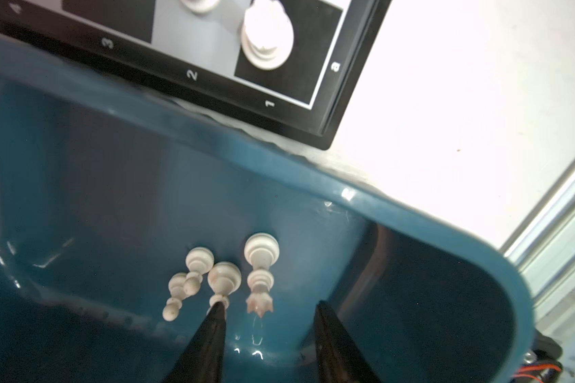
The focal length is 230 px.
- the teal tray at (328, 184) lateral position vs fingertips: 0.014 meters right
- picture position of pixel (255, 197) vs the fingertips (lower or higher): higher
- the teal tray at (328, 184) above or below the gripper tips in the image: above
